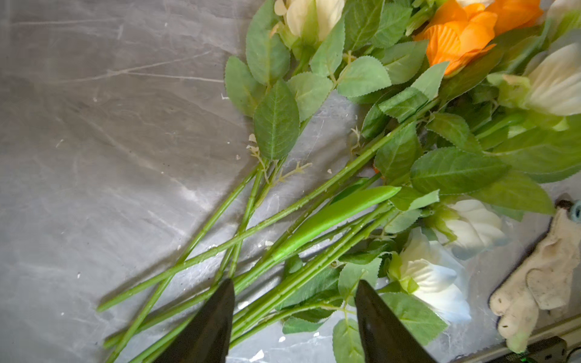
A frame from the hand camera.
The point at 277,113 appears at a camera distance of 165 millimetres.
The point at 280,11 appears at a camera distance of 156 millimetres.
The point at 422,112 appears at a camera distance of 186 millimetres.
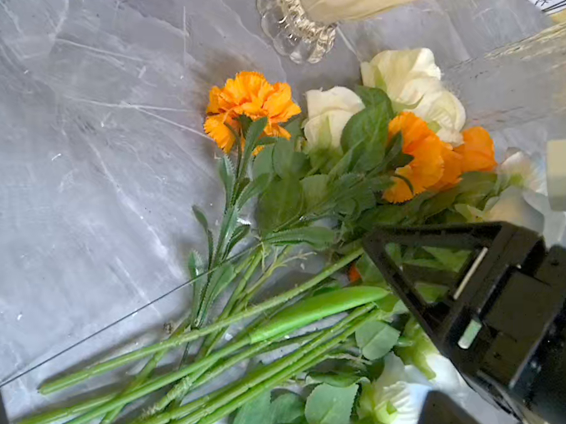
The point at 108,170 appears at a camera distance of 279 millimetres.
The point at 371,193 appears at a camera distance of 388 millimetres.
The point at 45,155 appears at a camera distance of 254 millimetres.
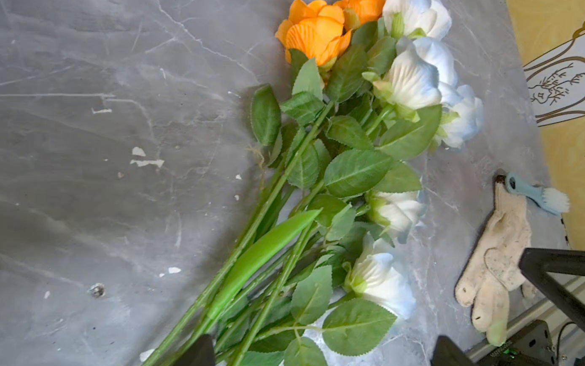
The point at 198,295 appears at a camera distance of 240 millimetres.
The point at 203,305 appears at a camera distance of 236 millimetres.
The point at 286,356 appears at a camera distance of 223 millimetres.
